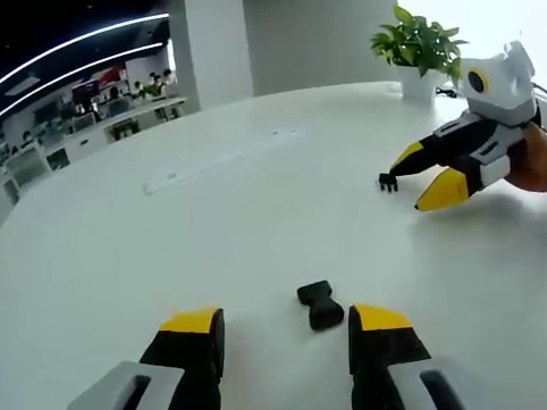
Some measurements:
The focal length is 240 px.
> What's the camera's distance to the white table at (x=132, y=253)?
7.5 inches
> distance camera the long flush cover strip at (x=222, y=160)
13.7 inches
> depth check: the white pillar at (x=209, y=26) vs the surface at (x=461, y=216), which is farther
the white pillar at (x=209, y=26)
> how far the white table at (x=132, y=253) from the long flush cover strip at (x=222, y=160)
7.9 inches
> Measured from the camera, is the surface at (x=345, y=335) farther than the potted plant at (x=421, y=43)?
no
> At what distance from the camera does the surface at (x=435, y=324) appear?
4.1 inches
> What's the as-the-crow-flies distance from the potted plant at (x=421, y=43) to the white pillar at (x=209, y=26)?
90.9 inches
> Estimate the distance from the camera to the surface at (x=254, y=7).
93.8 inches
